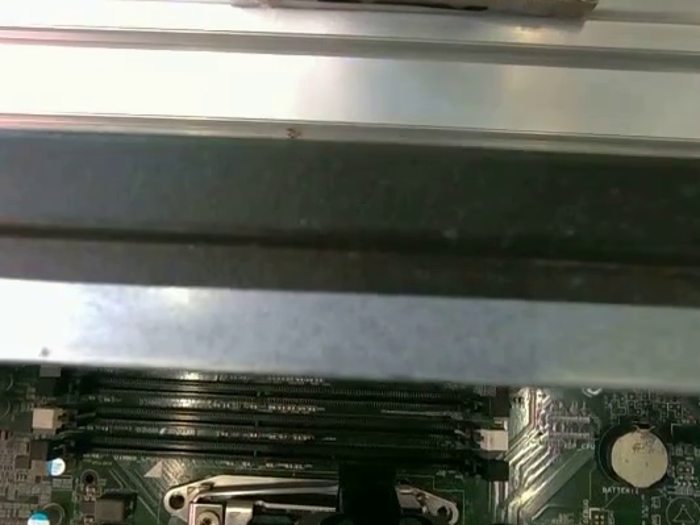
(1) Compute the depth of the point at (x=673, y=449) in camera coordinates. I need it in centimeters. Just the number.
Solution: 18.5
(2) Could you figure out which of the point at (x=80, y=471) and the point at (x=437, y=3) is farther away?
Solution: point at (x=437, y=3)
(3) How far off is the point at (x=34, y=376) from whoever took this picture (centimeters)? Just the number.
Solution: 18.2
(4) Camera distance of the point at (x=362, y=208) (centimeters)? Just the number.
Solution: 4.1
